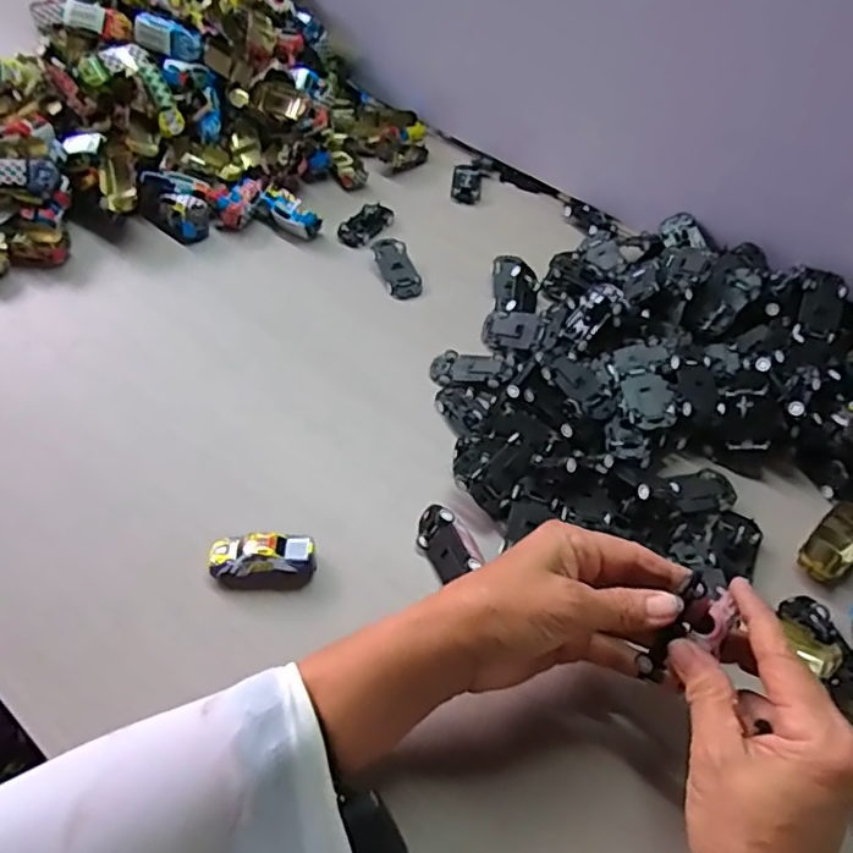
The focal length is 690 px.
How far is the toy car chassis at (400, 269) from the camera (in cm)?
60.7
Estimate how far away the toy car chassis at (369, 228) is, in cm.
65.1
